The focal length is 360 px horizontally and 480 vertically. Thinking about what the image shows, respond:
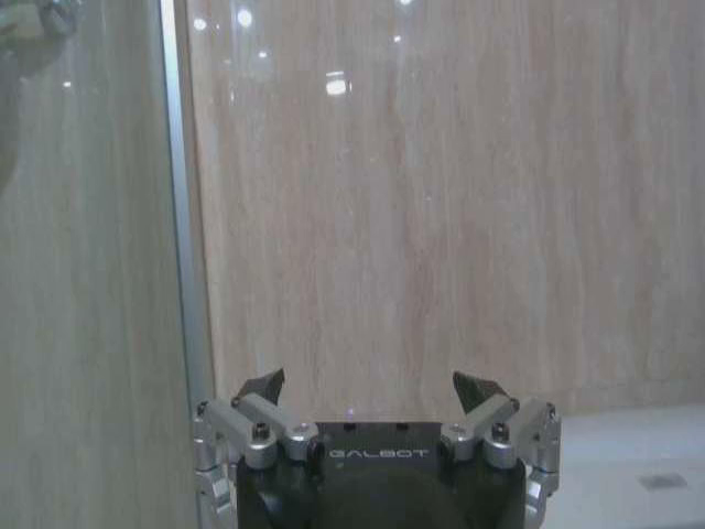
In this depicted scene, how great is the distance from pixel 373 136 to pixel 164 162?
0.343 meters

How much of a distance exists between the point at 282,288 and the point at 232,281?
85mm

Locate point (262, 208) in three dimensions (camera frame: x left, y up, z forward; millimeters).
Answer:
(158, 85, 611)

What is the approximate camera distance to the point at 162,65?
0.582 m

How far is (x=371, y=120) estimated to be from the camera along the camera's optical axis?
61.6 cm

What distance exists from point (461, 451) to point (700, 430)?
504 millimetres

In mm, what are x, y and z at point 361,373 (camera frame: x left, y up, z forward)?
(-12, -122, 591)

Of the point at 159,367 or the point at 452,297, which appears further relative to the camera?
the point at 452,297

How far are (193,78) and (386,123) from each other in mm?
348

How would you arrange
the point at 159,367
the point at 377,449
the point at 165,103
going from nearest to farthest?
the point at 377,449 → the point at 159,367 → the point at 165,103

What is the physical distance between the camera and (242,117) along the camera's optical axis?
2.035 ft

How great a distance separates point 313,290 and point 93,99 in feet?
1.286

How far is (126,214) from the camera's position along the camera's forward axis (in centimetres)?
52.5

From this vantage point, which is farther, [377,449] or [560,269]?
[560,269]

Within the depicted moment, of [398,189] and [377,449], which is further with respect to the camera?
[398,189]

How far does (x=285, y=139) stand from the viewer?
2.024ft

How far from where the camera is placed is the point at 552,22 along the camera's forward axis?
610 millimetres

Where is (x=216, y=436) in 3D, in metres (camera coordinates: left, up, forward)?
(0.054, -0.048, 0.140)

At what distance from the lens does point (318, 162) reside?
0.614m

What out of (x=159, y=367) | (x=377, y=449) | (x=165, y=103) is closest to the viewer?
(x=377, y=449)

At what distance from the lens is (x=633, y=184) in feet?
1.930

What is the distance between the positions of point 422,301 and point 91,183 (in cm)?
52.7

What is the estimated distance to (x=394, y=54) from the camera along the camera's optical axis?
0.620m
